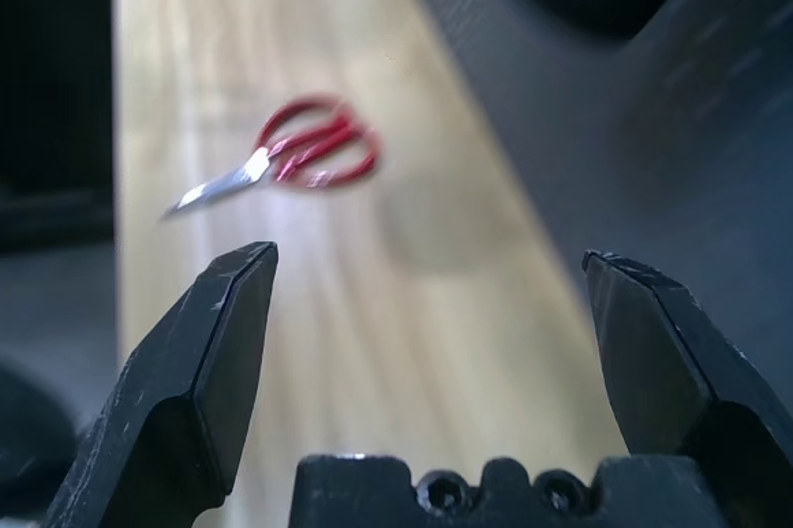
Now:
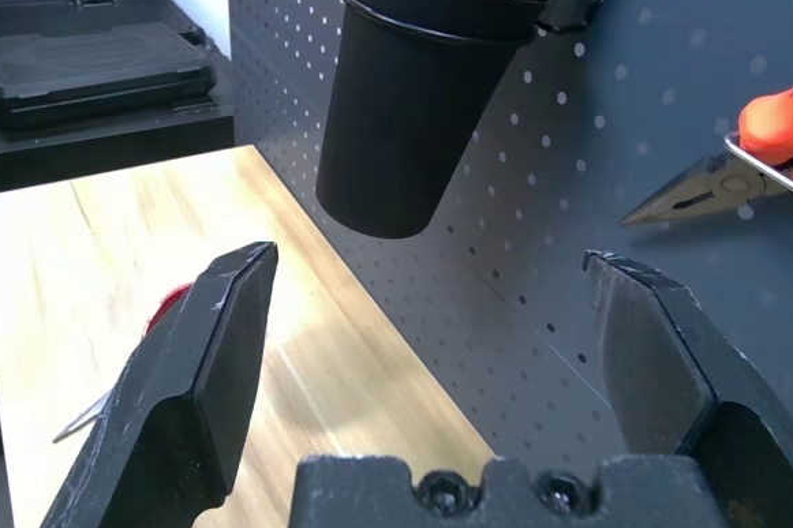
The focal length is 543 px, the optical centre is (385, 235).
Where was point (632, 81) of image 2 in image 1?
out of view
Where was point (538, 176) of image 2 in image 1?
out of view
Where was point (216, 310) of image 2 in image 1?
on the gripper
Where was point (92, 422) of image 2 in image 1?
[201, 205]
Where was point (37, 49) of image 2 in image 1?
out of view
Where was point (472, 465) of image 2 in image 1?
[575, 353]
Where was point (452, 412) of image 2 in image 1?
[565, 294]
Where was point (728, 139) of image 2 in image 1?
out of view
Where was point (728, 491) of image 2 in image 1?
on the gripper
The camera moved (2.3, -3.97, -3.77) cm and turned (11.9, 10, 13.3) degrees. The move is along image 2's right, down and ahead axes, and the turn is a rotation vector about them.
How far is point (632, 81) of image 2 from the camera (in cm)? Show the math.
In image 1: out of view, so can't triangulate
Estimated depth ≈ 22.9 cm
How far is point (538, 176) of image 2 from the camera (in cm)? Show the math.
In image 1: out of view, so can't triangulate
Estimated depth ≈ 29.0 cm
